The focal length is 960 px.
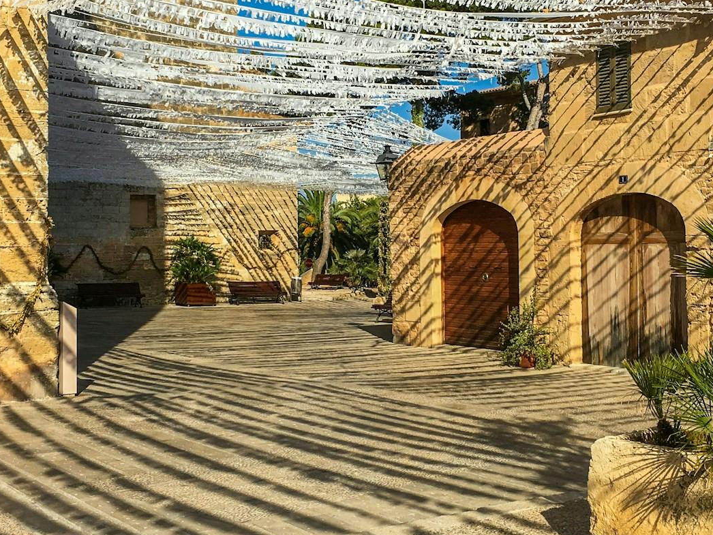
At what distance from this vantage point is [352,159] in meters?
17.2

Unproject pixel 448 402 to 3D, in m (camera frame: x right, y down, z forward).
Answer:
(0.78, 1.13, 8.07)

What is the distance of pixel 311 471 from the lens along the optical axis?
5.68 meters

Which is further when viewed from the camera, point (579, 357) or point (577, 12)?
point (579, 357)

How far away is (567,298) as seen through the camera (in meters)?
10.7

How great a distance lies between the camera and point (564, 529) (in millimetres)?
4390

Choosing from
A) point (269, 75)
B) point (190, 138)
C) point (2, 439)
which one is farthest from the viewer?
point (190, 138)

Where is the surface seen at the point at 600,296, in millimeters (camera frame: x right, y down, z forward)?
(2680, 312, 10490)

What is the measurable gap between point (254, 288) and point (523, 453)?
1565 cm

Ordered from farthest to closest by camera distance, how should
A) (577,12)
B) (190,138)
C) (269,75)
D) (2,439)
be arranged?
1. (190,138)
2. (269,75)
3. (577,12)
4. (2,439)

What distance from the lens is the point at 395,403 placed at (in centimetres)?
802

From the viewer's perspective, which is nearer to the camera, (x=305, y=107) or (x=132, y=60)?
(x=132, y=60)

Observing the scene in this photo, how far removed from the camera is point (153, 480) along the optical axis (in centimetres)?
544

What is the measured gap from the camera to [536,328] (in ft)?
35.8

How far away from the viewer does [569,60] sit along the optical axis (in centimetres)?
1069

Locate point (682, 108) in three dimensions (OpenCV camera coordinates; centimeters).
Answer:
(324, -158, 943)

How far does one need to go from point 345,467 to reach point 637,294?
5375mm

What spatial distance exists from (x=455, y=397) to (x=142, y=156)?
9218 millimetres

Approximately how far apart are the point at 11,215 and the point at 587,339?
20.2 feet

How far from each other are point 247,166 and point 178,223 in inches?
162

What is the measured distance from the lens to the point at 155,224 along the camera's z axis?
2133 cm

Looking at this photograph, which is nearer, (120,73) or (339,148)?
(120,73)

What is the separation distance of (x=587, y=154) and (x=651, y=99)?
39.1 inches
